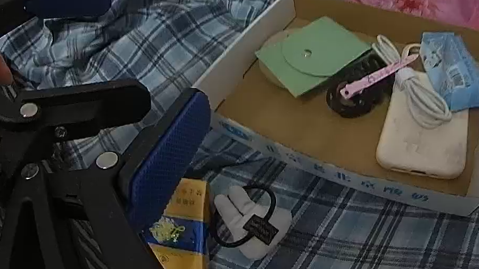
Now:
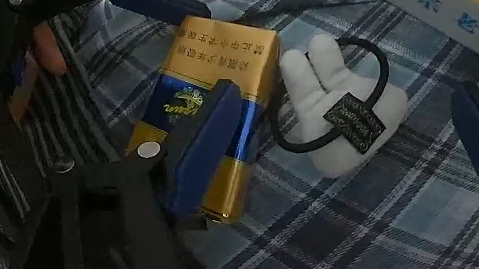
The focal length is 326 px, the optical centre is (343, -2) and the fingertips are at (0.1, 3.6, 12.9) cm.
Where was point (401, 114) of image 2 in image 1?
[289, 223]
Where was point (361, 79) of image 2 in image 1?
[261, 206]
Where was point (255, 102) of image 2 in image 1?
[202, 221]
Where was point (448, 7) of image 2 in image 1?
[306, 161]
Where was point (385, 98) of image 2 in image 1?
[275, 215]
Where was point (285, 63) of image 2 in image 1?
[216, 202]
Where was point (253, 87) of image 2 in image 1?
[200, 214]
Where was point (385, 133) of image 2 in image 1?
[279, 233]
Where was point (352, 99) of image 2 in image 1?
[256, 217]
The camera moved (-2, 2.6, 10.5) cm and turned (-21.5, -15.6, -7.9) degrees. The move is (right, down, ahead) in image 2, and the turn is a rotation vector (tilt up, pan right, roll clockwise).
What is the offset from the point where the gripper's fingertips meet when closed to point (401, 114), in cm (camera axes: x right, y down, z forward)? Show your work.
Same point in image 1: (289, 223)
Lens distortion: too large to triangulate
Depth ≈ 12.1 cm
Right of the camera ≈ 2.3 cm
Down from the camera ≈ 4.6 cm
Offset = (right, down, depth) − fingertips = (2.3, 4.6, 12.1) − (0.1, 3.6, 12.9) = (2.2, 1.0, -0.8) cm
Between the fingers? maybe
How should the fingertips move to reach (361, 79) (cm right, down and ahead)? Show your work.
Same point in image 1: (261, 206)
Lens distortion: too large to triangulate
Depth ≈ 12.4 cm
Right of the camera = (x − centre x) × depth / focal length = (361 − 343) × 12.4 / 326 = 0.7 cm
Down from the camera = (y − centre y) × depth / focal length = (79 − (-2)) × 12.4 / 326 = 3.1 cm
Offset = (right, down, depth) − fingertips = (0.7, 3.1, 12.4) − (0.1, 3.6, 12.9) = (0.6, -0.5, -0.5) cm
Between the fingers? yes
